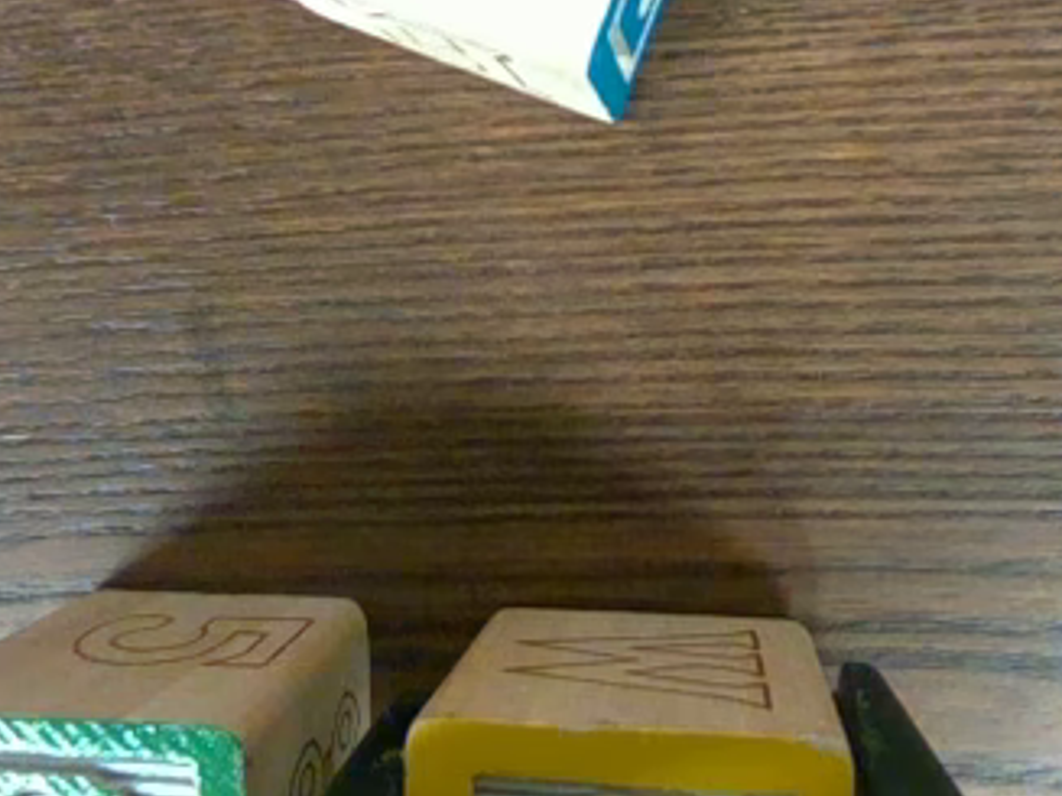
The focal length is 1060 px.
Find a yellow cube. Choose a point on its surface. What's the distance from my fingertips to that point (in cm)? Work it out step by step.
Where the fingertips would meet: pixel (601, 748), depth ≈ 9.5 cm
Yellow cube: pixel (628, 745), depth ≈ 7.3 cm
Ahead = object depth − fingertip depth = 7.3 − 9.5 = -2.2 cm
Right of the fingertips ≈ 0.2 cm
Down from the fingertips ≈ -0.8 cm
Distance = √(ahead² + right² + down²) = √((-2.2)² + 0.2² + (-0.8)²) = 2.3 cm
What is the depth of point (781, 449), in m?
0.103
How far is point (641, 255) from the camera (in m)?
0.102
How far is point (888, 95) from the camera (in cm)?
9.9
